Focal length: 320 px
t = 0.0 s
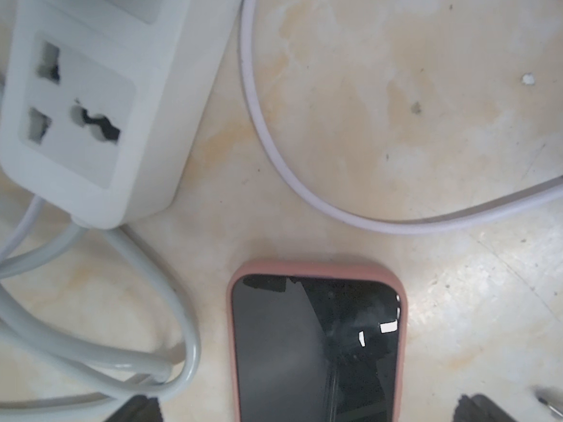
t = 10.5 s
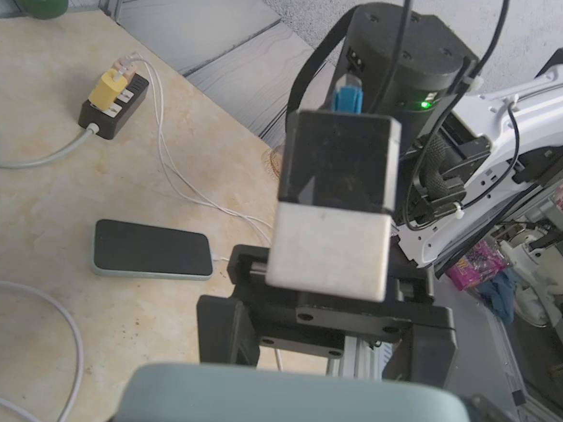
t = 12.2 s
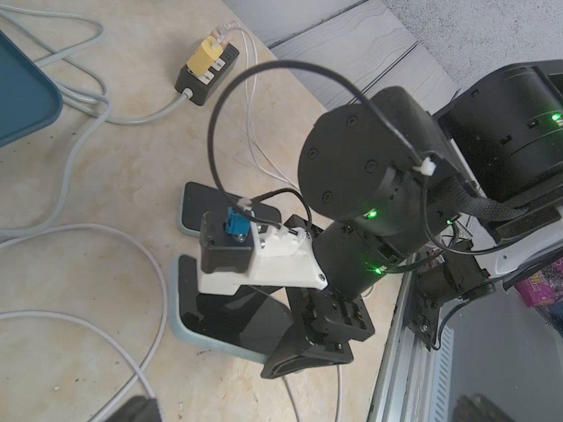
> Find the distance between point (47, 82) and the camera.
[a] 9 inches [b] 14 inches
b
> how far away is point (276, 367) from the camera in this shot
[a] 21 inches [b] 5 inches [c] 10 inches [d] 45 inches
c
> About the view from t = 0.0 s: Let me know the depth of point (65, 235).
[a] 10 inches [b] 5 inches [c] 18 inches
b
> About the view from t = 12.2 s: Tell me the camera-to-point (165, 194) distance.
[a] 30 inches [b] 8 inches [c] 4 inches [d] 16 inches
d
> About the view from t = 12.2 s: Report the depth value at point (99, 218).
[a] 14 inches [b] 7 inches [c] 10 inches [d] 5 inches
a
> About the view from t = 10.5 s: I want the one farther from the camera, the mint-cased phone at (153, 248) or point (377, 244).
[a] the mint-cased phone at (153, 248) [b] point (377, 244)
a
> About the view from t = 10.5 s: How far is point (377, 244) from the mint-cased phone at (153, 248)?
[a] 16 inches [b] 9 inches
a
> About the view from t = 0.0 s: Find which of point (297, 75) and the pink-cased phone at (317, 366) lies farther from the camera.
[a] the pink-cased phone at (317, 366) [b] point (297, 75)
a
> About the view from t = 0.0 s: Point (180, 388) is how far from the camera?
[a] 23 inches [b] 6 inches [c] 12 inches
b
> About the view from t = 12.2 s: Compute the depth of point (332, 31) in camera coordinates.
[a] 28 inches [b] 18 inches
a
